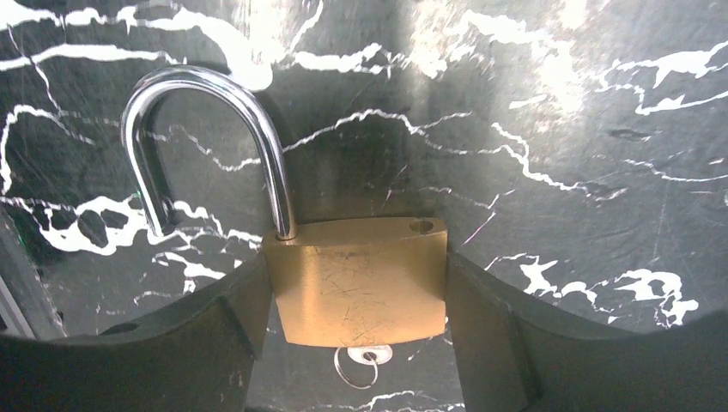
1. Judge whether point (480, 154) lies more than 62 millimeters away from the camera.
yes
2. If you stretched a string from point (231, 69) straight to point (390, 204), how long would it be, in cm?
approx. 7.1 centimeters
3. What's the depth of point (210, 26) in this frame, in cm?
approx. 11.1 centimeters
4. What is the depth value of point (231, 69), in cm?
approx. 11.7 centimeters
